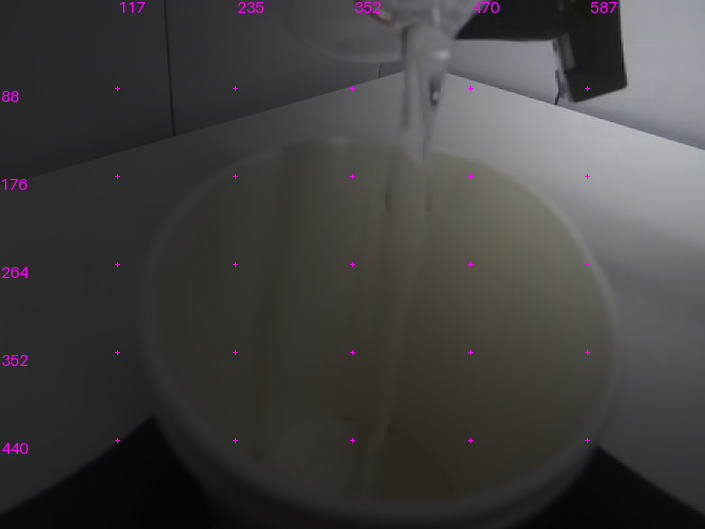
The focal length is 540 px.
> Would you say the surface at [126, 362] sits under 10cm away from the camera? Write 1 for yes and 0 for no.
0
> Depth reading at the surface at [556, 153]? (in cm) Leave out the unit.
50.0
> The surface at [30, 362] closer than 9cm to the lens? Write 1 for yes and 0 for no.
0
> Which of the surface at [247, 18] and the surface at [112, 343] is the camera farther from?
surface at [247, 18]
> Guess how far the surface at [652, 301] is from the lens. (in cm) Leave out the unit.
31.0
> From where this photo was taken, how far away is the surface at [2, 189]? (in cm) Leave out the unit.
32.5
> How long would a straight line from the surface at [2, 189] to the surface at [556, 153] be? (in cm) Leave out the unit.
43.6
